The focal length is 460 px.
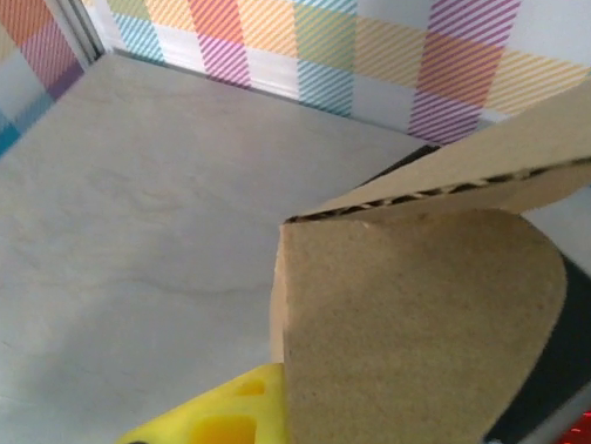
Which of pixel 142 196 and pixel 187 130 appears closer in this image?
pixel 142 196

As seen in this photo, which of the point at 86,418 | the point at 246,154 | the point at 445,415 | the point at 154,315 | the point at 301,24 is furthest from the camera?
the point at 246,154

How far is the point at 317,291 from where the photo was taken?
0.200 feet

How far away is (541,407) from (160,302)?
0.41 metres

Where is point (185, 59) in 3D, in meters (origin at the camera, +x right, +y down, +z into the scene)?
(-0.185, -0.275, 0.770)

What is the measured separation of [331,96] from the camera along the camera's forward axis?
68.8cm

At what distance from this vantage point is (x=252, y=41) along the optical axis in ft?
2.21

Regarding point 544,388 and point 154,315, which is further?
point 154,315

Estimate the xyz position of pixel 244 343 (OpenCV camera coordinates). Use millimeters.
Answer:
(-58, 138, 523)

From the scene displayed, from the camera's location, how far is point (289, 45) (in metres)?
0.65

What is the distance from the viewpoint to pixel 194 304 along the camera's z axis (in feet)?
1.81

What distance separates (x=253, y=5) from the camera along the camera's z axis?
619mm

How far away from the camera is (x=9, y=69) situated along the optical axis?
0.73 meters

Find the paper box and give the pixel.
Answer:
[419, 335]

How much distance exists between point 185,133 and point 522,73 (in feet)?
1.52

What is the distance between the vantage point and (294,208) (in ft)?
2.02

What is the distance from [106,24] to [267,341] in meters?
0.63
